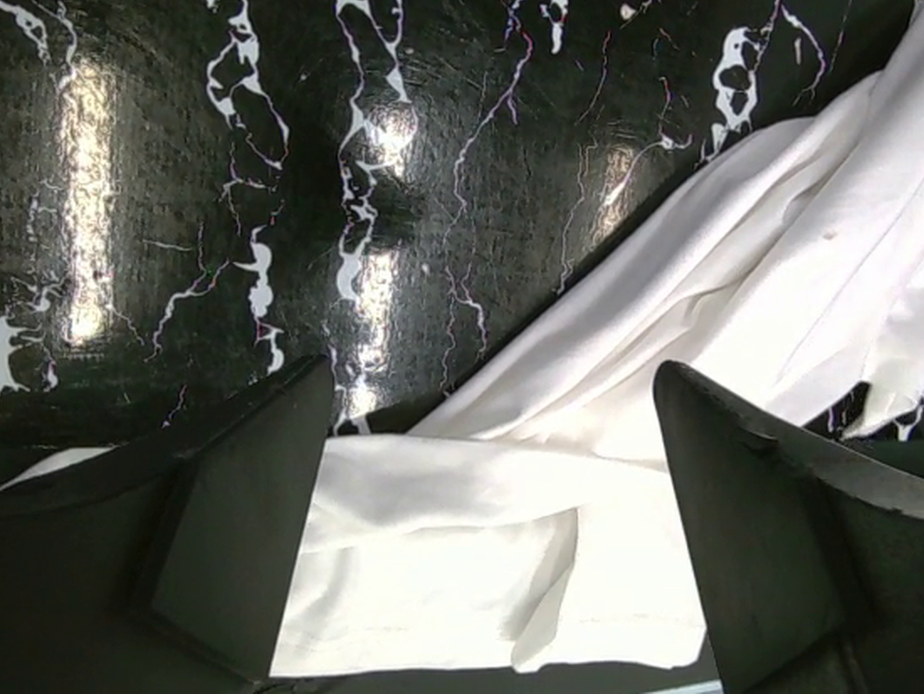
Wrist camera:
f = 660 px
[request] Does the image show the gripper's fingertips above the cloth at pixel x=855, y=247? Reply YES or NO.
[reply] NO.
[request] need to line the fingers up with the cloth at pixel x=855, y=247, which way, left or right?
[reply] Looks like right.
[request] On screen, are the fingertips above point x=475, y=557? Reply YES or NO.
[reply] YES.
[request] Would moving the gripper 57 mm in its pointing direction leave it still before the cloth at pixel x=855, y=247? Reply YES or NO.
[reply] YES
